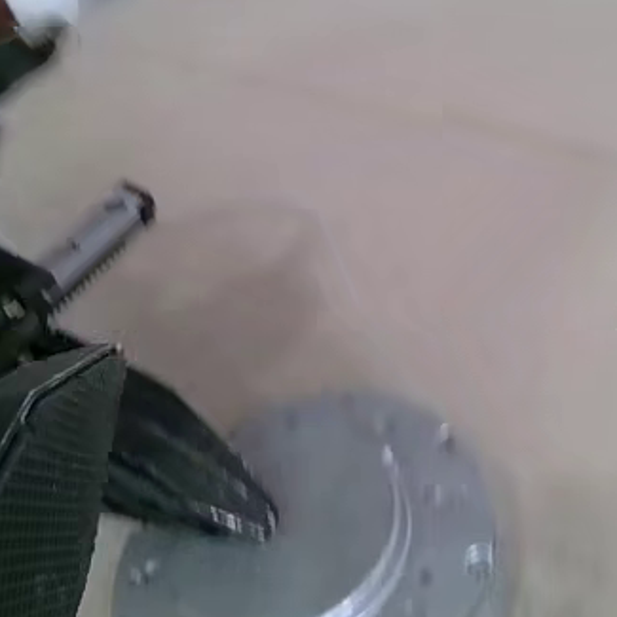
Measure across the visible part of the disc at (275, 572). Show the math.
Real size ≈ 9.1 cm
Edges: (116, 572), (502, 572)
Size in the image = 502 - 116 = 386 px
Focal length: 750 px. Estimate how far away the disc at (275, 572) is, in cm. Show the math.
Depth = focal length × real size / size in the image = 750 × 9.1 / 386 = 17.7 cm
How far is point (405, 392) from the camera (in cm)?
22.6
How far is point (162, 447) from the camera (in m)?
0.16
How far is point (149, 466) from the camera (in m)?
0.16
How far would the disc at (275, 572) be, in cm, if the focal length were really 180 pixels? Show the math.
Depth = focal length × real size / size in the image = 180 × 9.1 / 386 = 4.2 cm
